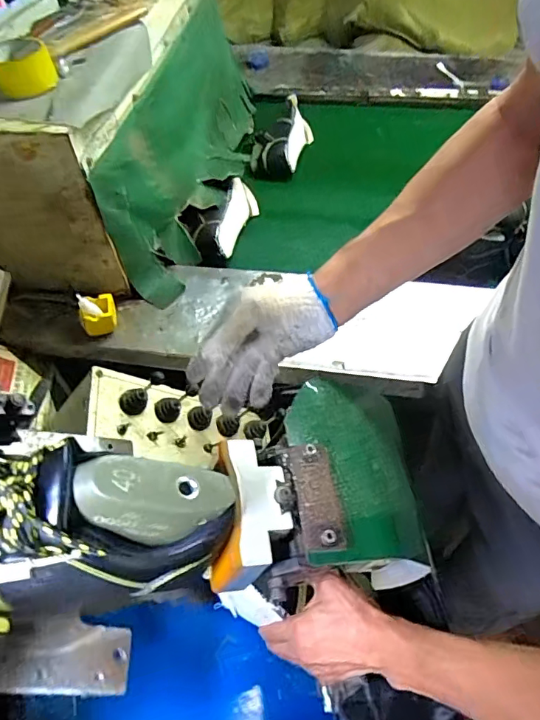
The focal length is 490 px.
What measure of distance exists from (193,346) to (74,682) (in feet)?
2.00

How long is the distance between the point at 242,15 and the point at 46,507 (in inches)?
92.49

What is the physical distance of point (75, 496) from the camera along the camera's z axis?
0.31 metres

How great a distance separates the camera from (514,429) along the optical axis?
46.6 centimetres

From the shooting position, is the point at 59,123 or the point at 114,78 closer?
the point at 59,123

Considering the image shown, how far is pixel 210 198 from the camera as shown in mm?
1056

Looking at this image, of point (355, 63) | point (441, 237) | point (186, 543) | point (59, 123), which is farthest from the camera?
point (355, 63)

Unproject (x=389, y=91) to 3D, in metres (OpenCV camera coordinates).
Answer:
(0.340, -0.766, 1.391)

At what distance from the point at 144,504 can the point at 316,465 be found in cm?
14.8

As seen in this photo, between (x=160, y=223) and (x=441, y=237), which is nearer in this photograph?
(x=441, y=237)

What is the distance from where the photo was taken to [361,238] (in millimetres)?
469

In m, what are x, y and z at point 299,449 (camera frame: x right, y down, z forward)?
(0.025, 0.075, 0.408)

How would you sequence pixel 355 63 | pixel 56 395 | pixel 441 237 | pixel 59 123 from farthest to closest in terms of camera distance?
pixel 355 63
pixel 56 395
pixel 59 123
pixel 441 237

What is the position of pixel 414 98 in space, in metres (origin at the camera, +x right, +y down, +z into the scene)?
(0.415, -0.753, 1.405)

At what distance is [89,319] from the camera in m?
0.89

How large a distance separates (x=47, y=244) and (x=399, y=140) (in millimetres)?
1011

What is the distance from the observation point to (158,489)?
0.33 m

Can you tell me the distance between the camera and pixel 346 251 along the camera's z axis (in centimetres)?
47.1

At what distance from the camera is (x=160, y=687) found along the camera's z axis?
50.5 centimetres

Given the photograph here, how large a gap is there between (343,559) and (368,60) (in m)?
1.51

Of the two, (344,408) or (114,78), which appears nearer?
(344,408)

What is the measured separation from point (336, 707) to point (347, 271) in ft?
1.74

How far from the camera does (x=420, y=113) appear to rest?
4.597 feet
